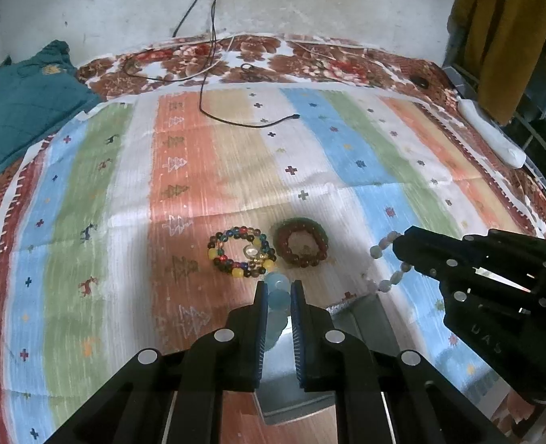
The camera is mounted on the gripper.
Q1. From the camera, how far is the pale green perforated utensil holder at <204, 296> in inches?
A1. pale green perforated utensil holder not visible

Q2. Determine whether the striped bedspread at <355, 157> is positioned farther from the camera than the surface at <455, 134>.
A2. no

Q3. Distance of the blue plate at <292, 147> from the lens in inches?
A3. not found

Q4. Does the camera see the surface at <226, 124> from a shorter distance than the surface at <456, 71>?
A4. yes

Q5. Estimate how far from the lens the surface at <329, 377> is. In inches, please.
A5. 2.4

